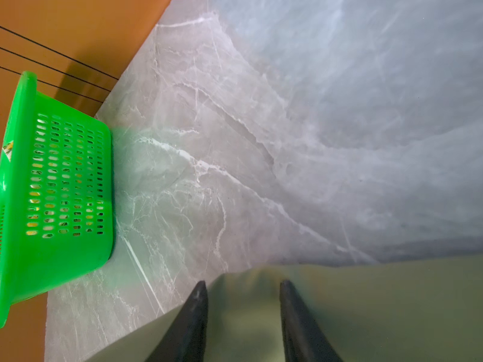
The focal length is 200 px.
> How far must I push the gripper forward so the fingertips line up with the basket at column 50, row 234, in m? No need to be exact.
0.10 metres
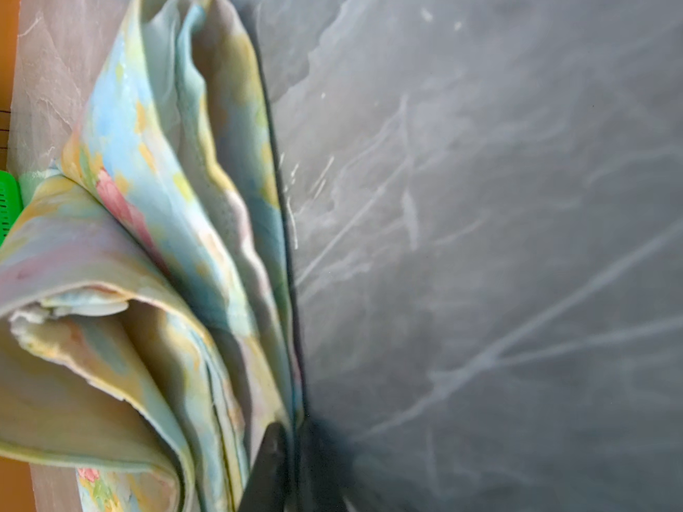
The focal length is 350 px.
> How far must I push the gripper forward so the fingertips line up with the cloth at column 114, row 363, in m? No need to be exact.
0.02 metres
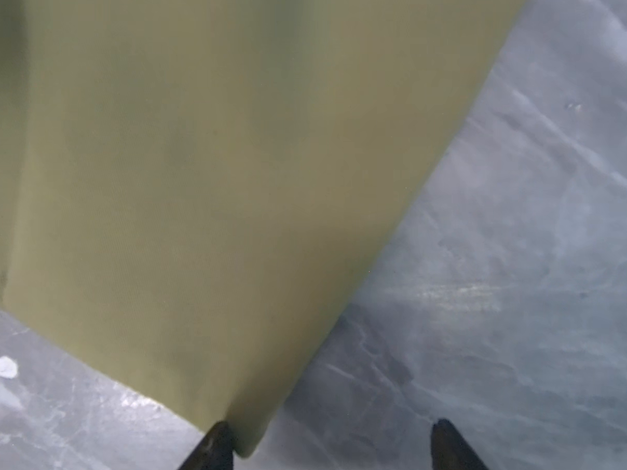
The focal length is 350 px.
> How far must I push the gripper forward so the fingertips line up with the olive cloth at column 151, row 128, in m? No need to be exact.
0.04 metres
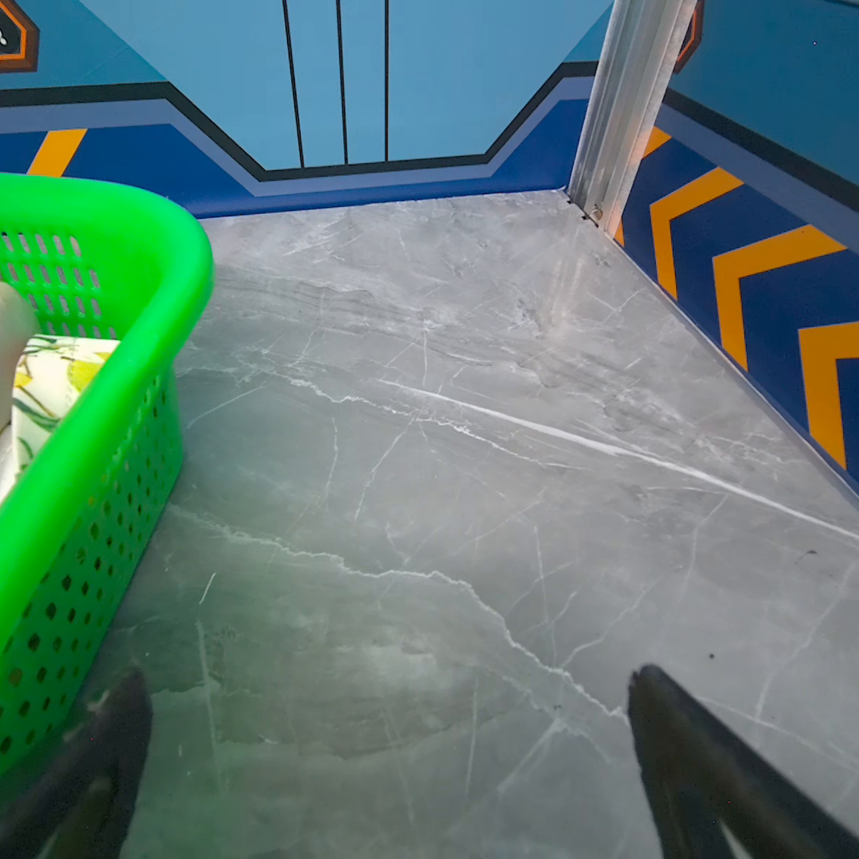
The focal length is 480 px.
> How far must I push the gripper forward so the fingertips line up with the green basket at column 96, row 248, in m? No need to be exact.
0.14 metres
